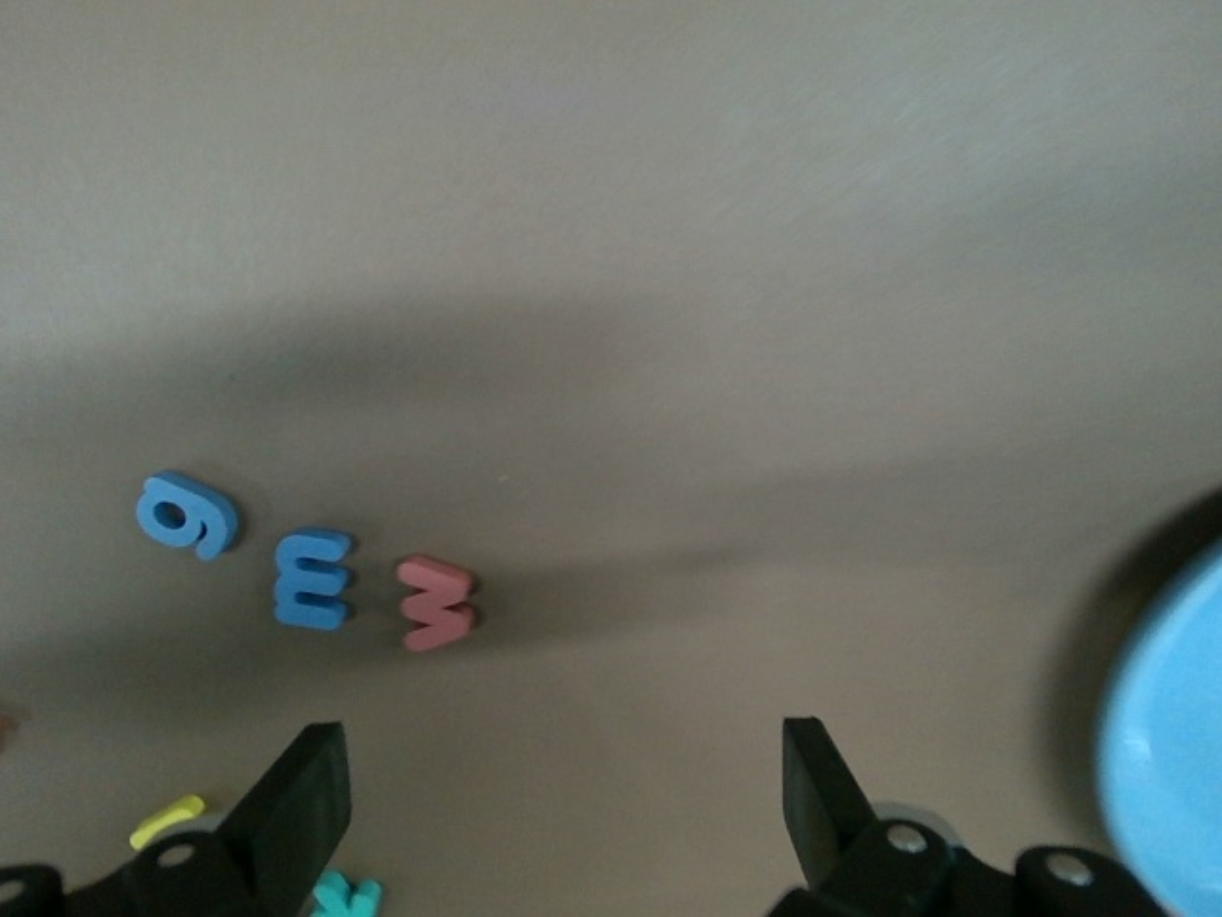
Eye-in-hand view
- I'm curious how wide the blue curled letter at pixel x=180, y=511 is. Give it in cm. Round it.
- about 4 cm
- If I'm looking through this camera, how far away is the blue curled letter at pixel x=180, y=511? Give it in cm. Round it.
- about 27 cm
